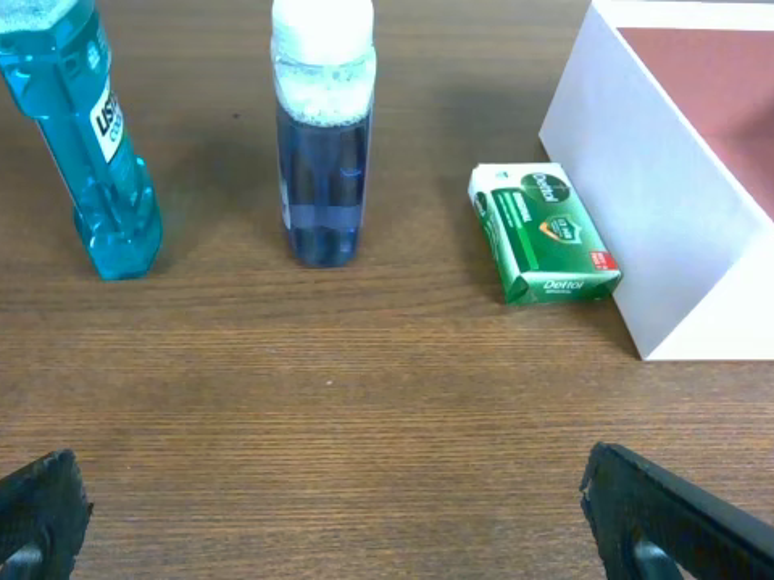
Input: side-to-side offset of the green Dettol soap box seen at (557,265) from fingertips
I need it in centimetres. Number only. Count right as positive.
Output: 10.8
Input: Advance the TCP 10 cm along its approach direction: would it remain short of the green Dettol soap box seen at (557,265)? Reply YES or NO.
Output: YES.
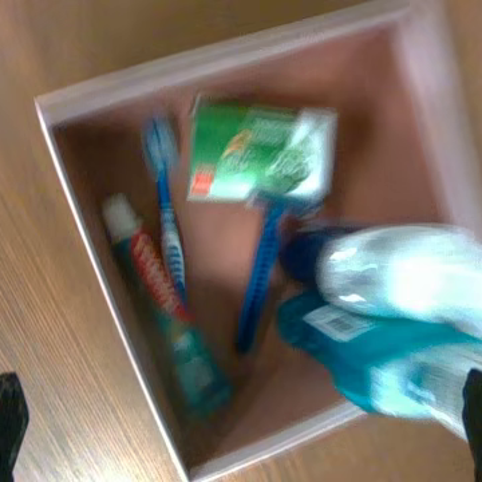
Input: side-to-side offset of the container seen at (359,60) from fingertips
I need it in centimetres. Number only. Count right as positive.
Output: 7.8
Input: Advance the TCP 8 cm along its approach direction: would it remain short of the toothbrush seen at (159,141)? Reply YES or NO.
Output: YES.
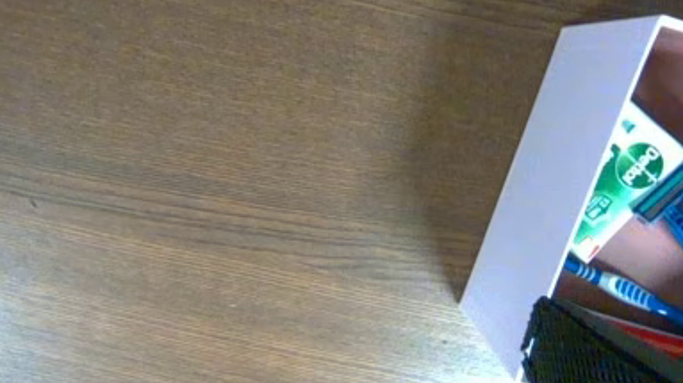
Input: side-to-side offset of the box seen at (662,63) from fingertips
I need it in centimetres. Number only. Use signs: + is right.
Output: 24.6
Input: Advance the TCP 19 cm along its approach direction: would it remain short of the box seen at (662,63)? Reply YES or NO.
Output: YES.
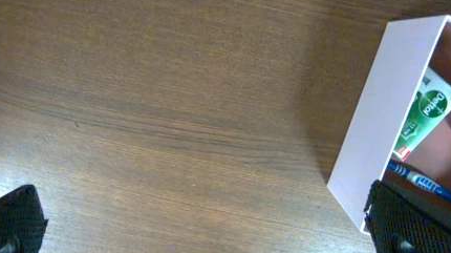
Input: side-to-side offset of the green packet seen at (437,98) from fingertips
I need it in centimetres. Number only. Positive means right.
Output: 22.4
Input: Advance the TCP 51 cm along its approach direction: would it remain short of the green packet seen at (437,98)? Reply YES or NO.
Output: NO.
